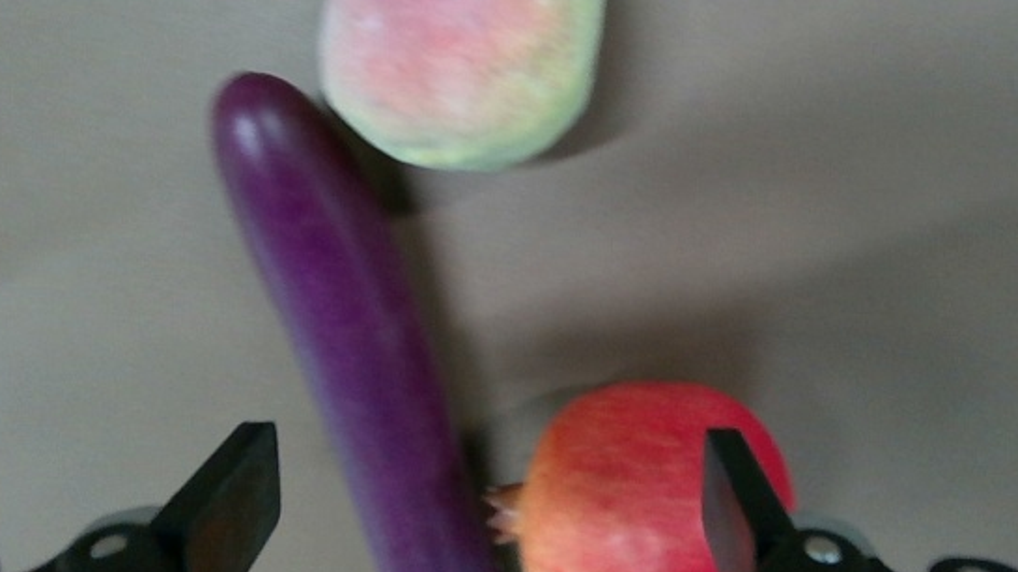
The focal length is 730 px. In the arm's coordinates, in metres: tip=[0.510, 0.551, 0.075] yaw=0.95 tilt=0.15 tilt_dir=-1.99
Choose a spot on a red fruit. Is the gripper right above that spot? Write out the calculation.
Red fruit: pixel (607, 528)
Spot straight below the gripper: (543, 328)
Gap right in the picture ≈ 0.024 m
Gap up in the picture ≈ -0.027 m
Picture right, in the arm's axes = (cos(yaw), sin(yaw)) = (cos(0.95), sin(0.95)) = (0.582, 0.813)
Picture up, in the arm's axes = (-sin(yaw), cos(yaw)) = (-0.813, 0.582)
Move = gap right * picture right + gap up * picture up = 0.024 * (0.582, 0.813) + (-0.027) * (-0.813, 0.582) = (0.036, 0.004) m
Target = tip + move = (0.510, 0.551) + (0.036, 0.004) = (0.546, 0.555) m
Distance to move = sqrt(0.036^2 + 0.004^2) = 0.036 m
Lined up (within 0.02 m)? 0.036 >= 0.02, so no
